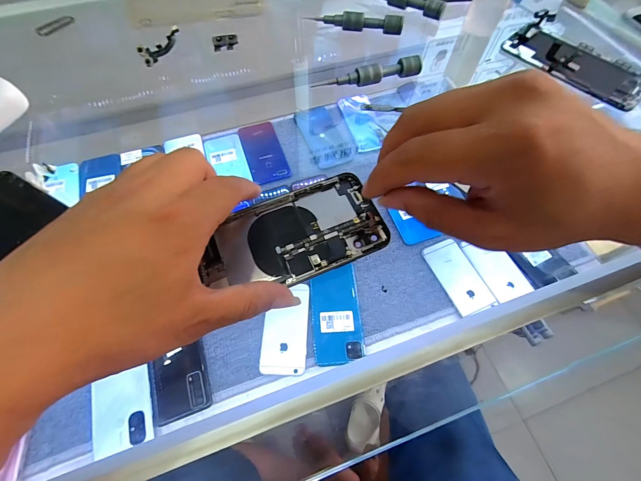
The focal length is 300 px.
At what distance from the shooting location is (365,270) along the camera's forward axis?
1.655 ft

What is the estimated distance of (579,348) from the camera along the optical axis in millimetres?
1260

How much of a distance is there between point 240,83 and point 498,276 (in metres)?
0.71

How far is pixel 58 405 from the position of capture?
40.3cm

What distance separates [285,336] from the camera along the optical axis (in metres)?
0.45

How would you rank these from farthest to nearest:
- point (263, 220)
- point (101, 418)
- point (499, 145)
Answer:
point (101, 418)
point (263, 220)
point (499, 145)

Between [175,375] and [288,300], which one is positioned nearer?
[288,300]

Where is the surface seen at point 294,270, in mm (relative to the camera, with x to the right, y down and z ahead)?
(-18, 21, 210)

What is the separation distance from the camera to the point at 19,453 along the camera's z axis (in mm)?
379

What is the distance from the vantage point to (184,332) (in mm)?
154

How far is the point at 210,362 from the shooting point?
1.432 ft

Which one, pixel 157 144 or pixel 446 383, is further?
pixel 157 144

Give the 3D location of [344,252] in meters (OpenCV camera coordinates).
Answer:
(0.017, 0.009, 0.215)

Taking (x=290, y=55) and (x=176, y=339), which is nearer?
(x=176, y=339)

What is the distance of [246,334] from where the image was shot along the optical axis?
1.501 feet

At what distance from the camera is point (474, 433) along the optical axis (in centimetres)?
48.0

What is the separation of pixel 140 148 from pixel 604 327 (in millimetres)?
1660

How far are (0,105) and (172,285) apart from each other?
275 millimetres

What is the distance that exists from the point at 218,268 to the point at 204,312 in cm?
5.5

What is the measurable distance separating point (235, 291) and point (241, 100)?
0.71 m

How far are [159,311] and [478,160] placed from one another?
0.535ft

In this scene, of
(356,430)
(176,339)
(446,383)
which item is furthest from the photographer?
(356,430)

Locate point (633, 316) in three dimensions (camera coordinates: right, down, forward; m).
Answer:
(1.106, 0.269, 1.066)
